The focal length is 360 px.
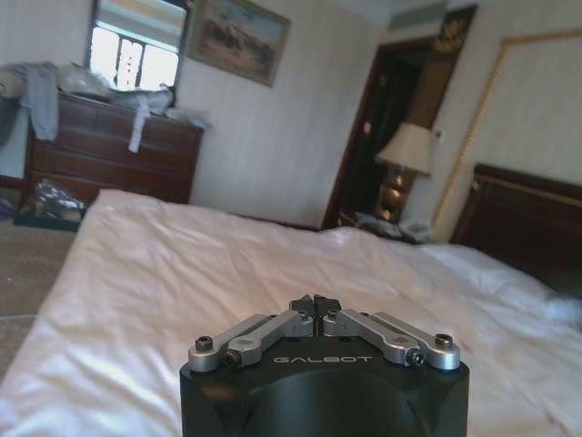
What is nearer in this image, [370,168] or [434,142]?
[434,142]

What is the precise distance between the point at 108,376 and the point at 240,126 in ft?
10.241

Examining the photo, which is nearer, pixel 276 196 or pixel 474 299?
pixel 474 299

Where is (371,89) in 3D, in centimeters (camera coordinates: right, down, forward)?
(81.0, -137.2, 367.5)

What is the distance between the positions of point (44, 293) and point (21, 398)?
1.492 m

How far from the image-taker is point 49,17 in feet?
8.645

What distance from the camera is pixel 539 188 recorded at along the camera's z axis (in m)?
1.936

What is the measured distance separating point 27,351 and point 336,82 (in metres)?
3.595

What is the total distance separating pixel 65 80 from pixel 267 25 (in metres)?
1.749

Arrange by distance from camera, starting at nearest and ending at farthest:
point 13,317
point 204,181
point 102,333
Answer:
1. point 102,333
2. point 13,317
3. point 204,181

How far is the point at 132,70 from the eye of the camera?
9.570 ft

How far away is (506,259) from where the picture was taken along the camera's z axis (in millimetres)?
2052

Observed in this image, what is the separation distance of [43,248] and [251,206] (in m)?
1.958

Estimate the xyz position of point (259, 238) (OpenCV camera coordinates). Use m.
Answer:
(-0.135, 0.064, 1.462)

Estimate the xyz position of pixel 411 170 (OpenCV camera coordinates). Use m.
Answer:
(0.870, -0.384, 2.622)

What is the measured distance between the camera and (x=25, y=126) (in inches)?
109.48

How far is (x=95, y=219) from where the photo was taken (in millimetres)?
1145

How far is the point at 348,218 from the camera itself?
2.621 metres

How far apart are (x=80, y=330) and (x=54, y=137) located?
2.396 meters

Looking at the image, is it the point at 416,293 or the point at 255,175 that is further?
the point at 255,175

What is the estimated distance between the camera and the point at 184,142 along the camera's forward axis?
286.3 cm

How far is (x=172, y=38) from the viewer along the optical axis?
9.713 ft

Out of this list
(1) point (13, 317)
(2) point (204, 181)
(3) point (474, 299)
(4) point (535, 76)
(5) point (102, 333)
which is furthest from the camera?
(2) point (204, 181)
